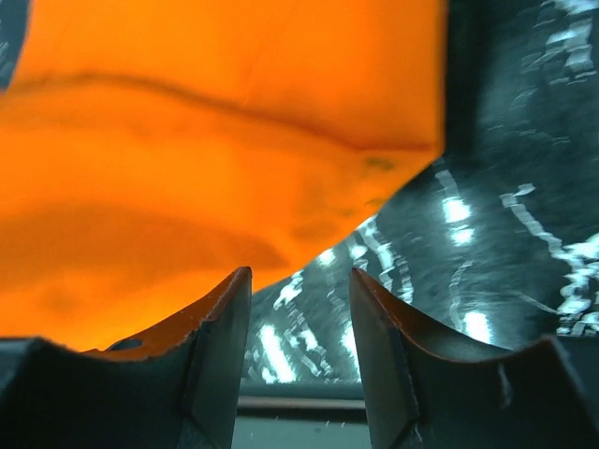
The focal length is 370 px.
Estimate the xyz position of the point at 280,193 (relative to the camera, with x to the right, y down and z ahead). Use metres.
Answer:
(-0.012, -0.018, 0.190)

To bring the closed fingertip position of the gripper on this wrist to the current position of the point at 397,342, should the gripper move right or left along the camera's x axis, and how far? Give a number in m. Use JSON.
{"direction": "right", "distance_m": 0.022}

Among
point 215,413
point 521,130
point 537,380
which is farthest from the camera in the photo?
point 521,130

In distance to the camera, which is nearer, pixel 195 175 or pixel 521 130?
pixel 521 130

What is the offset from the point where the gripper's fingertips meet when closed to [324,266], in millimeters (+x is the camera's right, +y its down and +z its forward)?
(14, 3, 70)

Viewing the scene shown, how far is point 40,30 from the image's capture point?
0.197 m

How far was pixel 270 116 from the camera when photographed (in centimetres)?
18.3

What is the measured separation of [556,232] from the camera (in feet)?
0.566

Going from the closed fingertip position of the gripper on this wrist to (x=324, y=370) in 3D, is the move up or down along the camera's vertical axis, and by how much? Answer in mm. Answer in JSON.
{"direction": "down", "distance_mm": 81}

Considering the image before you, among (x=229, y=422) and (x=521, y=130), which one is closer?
(x=229, y=422)

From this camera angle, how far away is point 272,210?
195 millimetres

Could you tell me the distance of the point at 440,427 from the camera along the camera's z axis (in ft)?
0.198

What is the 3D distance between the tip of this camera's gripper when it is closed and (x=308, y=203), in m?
0.051

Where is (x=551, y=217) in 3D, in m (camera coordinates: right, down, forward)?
(0.116, -0.005, 0.170)

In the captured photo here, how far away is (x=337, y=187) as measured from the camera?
184 millimetres

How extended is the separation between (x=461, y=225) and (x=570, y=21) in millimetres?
93

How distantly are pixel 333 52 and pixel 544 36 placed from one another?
83 mm

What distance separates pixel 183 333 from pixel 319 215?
0.118 m

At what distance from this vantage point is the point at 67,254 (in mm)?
213

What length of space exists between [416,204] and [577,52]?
8.7 centimetres

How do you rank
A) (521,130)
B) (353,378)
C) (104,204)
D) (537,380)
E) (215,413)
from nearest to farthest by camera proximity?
(537,380), (215,413), (521,130), (104,204), (353,378)

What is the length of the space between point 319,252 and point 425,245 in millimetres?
56

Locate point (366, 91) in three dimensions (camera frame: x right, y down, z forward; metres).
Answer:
(0.029, -0.062, 0.166)

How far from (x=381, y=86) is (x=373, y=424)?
13.4 centimetres

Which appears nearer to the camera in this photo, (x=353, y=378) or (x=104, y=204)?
(x=104, y=204)

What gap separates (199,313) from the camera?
0.095 meters

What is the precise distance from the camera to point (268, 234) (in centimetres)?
20.0
